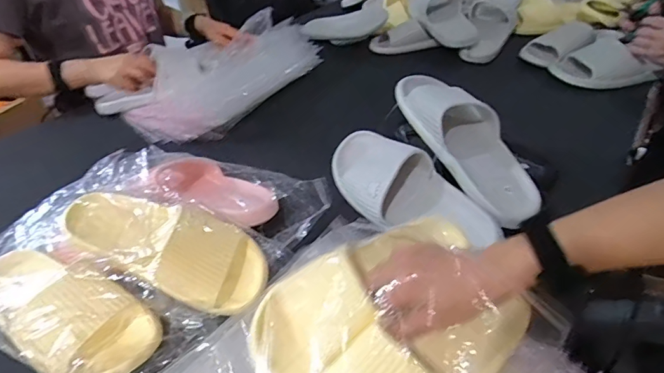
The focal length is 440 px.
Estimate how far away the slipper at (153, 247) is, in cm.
50.9
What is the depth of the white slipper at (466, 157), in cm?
60.3
